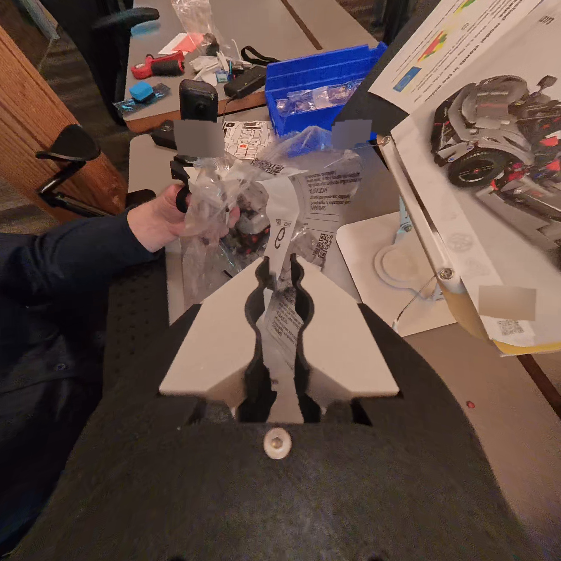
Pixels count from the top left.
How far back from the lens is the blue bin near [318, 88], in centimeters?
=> 60.4 centimeters
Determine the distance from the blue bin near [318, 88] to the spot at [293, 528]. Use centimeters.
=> 78.4 centimeters
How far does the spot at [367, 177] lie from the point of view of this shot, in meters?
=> 0.515 meters
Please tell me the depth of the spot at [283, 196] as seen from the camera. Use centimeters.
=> 15.1 centimeters
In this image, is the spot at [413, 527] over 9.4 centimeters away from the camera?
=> no
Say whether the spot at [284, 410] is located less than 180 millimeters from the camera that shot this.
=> no
